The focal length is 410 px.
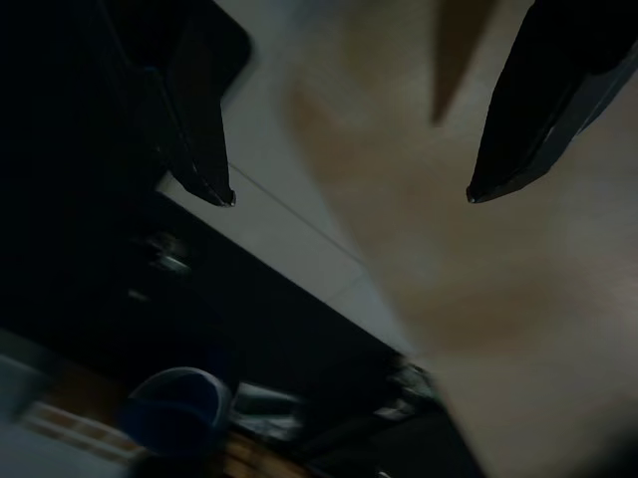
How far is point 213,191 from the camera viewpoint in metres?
0.093

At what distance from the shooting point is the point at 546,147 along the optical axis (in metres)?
0.077

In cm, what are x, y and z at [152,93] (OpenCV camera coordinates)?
(-2.7, -2.3, 6.6)

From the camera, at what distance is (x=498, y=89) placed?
93 millimetres

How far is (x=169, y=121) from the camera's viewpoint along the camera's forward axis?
0.235ft

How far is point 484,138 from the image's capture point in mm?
99

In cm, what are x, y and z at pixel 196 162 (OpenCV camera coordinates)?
(-2.6, -1.5, 8.5)

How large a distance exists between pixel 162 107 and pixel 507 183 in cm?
7.3

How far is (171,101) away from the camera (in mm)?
68

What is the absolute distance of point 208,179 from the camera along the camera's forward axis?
0.304ft

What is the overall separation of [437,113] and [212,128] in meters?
0.065

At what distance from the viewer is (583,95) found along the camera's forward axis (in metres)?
0.068

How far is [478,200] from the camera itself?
0.104 m

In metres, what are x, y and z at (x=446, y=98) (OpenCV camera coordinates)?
(0.037, -0.039, 0.116)
